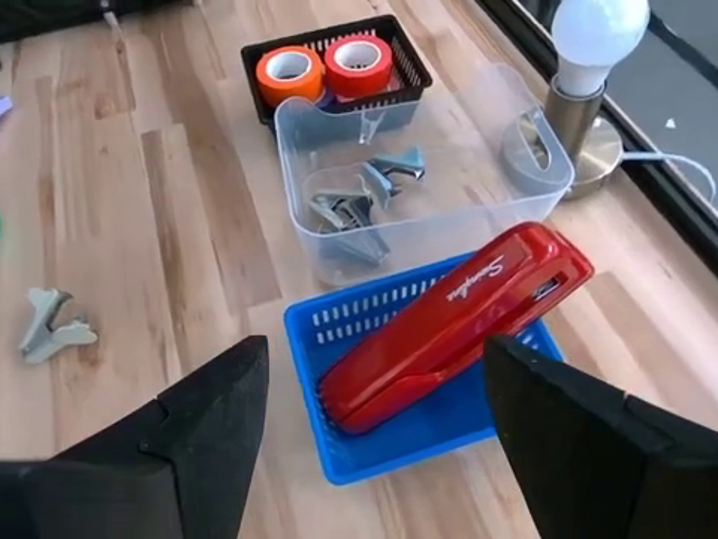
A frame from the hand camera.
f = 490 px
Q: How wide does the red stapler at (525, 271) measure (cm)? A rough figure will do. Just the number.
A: 5
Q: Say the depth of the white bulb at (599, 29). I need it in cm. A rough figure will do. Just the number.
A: 32
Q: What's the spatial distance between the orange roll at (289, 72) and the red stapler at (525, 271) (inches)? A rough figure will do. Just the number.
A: 13
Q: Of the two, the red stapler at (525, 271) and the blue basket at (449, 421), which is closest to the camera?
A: red stapler
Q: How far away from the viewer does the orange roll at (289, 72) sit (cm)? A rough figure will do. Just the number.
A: 47
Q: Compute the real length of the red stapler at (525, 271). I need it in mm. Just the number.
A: 165
